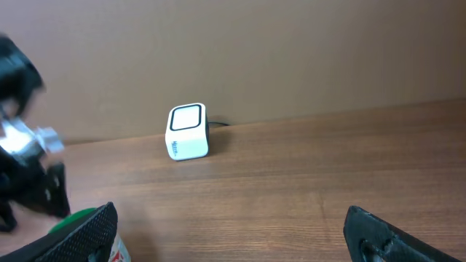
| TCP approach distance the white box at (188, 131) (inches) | 15.2 |
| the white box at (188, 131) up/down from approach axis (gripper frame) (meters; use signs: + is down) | 0.141 |
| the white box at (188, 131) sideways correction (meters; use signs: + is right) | -0.094 |
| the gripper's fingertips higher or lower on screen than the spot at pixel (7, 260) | higher |
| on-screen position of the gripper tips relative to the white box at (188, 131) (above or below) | below |
